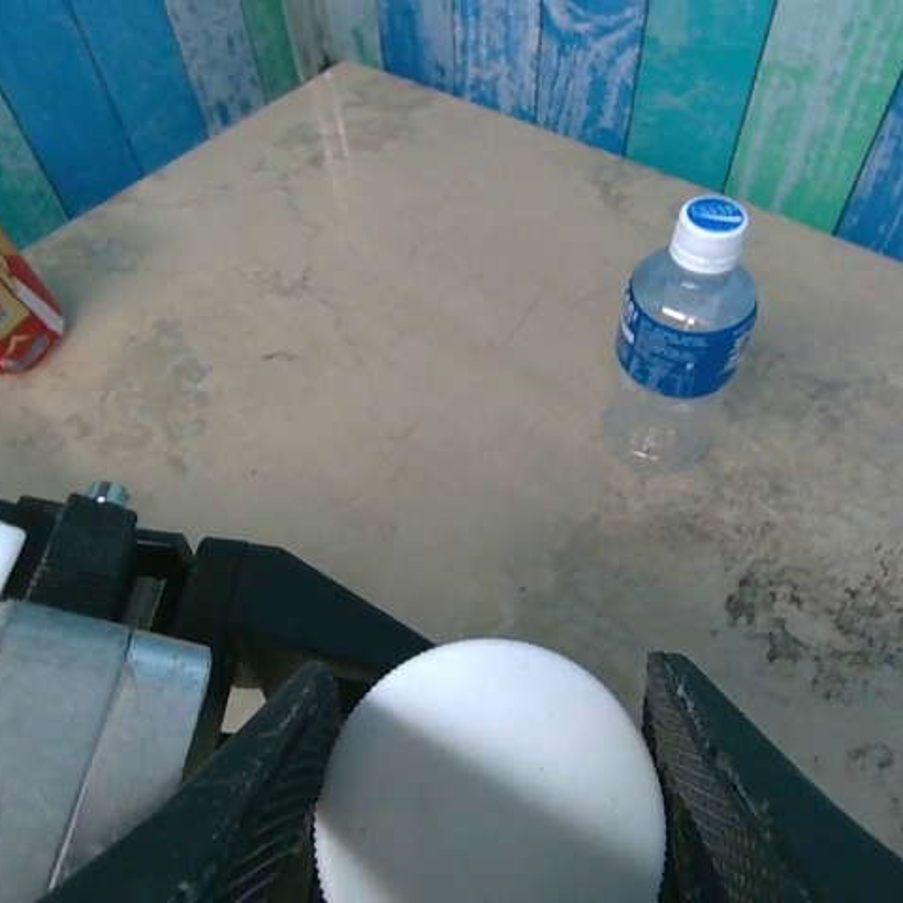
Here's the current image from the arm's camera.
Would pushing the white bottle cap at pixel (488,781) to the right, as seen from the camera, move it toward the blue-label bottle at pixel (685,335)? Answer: yes
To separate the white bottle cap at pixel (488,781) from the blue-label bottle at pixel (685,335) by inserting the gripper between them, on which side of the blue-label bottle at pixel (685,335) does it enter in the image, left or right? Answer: left
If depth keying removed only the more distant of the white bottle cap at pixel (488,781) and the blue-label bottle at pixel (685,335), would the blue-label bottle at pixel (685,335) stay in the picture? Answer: no
